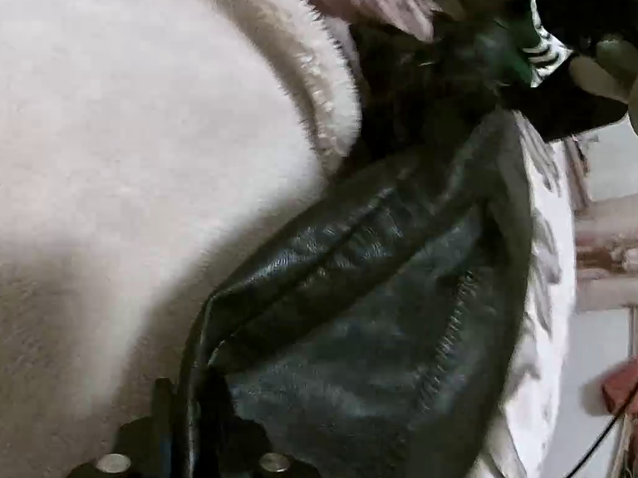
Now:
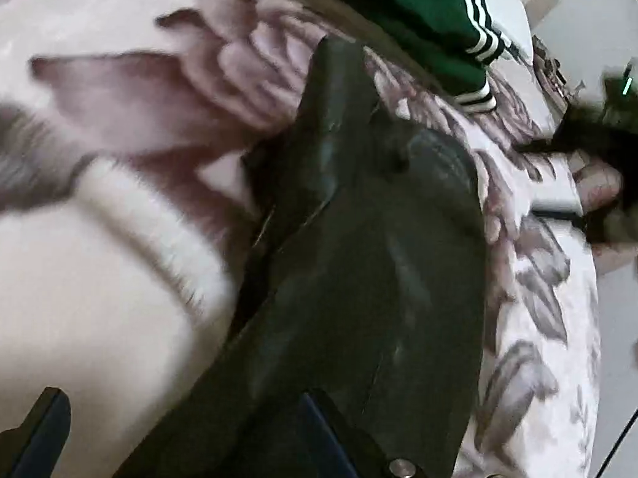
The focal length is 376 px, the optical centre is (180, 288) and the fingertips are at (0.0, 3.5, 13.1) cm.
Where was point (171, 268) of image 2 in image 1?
[308, 67]
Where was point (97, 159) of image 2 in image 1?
out of view
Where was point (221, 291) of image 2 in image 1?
[346, 116]
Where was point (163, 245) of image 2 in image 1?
[304, 43]
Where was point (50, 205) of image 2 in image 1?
out of view
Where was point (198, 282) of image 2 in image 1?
[331, 93]
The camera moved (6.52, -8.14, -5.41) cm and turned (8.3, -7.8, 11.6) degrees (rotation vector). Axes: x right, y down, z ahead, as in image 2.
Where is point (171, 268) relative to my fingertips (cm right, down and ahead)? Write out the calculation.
Match in image 1: (308, 67)
Lens distortion: too large to triangulate
Estimated depth ≈ 20.7 cm
Right of the camera = (x - centre x) * depth / focal length = (171 - 180) * 20.7 / 376 = -0.5 cm
Down from the camera = (y - centre y) * depth / focal length = (268 - 288) * 20.7 / 376 = -1.1 cm
From the fingertips = (right, down, depth) - fingertips = (-0.5, -1.1, 20.7) - (0.0, 3.5, 13.1) = (-0.5, -4.6, 7.6) cm
Between the fingers? no
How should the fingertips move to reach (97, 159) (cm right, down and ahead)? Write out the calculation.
Match in image 1: out of view, so can't triangulate
Estimated depth ≈ 20.4 cm
Right of the camera ≈ -4.8 cm
Down from the camera ≈ -7.4 cm
From the fingertips = (right, down, depth) - fingertips = (-4.8, -7.4, 20.4) - (0.0, 3.5, 13.1) = (-4.8, -10.9, 7.3) cm
Between the fingers? no
